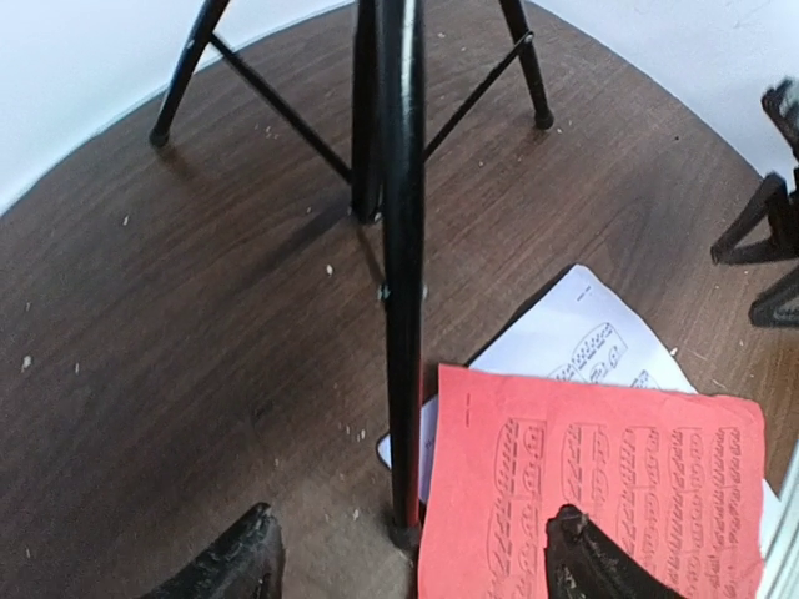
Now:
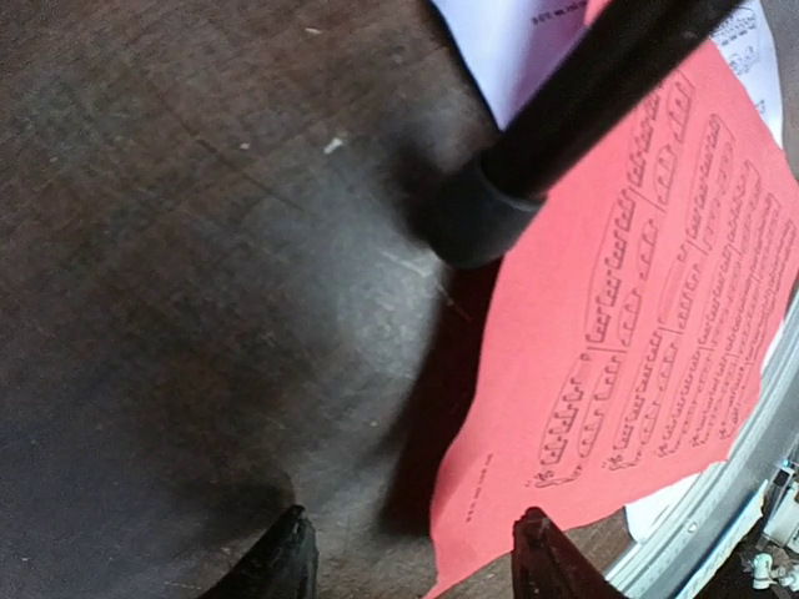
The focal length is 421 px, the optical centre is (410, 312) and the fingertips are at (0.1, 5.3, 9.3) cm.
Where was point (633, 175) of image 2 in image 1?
[504, 489]
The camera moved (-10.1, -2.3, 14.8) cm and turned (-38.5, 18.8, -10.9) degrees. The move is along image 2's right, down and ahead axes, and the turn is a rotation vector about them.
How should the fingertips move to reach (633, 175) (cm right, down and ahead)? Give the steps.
Same point in image 1: (504, 489)
Lens distortion: too large to triangulate
Estimated depth ≈ 11.2 cm
Right of the camera ≈ 6.8 cm
Down from the camera ≈ -4.2 cm
Offset = (right, down, depth) − fingertips = (6.8, -4.2, 11.2) − (0.1, 5.3, 9.3) = (6.7, -9.5, 1.9) cm
Would closing now pinch that exact spot? no
